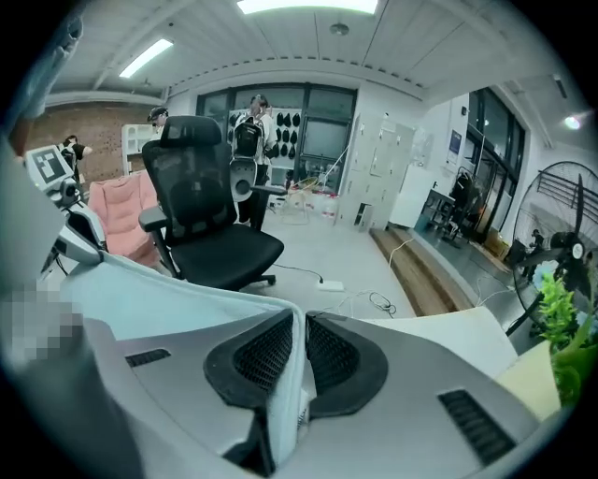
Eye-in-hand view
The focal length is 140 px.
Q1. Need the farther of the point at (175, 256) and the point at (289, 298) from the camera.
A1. point at (289, 298)

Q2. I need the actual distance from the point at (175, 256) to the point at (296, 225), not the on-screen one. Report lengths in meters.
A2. 1.721

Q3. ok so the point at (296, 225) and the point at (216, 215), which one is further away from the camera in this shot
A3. point at (296, 225)

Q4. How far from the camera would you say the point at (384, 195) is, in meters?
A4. 2.010

